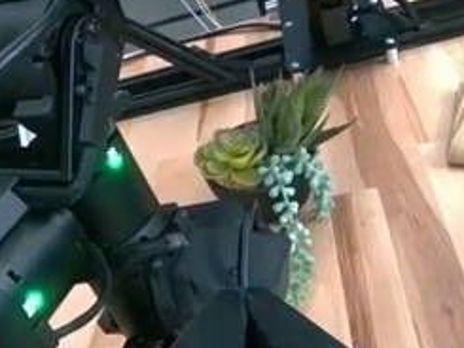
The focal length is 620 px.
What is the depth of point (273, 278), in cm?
31.8
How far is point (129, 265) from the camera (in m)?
0.288
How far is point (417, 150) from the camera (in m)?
0.569
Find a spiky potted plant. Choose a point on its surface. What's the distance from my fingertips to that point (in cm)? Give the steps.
Where the fingertips would meet: pixel (251, 312), depth ≈ 10.9 cm
Spiky potted plant: pixel (260, 165), depth ≈ 51.5 cm
Forward = object depth − fingertip depth = 51.5 − 10.9 = 40.6 cm
Right of the fingertips ≈ 4.7 cm
Down from the fingertips ≈ -5.4 cm
Distance = √(forward² + right² + down²) = √(40.6² + 4.7² + (-5.4)²) = 41.2 cm
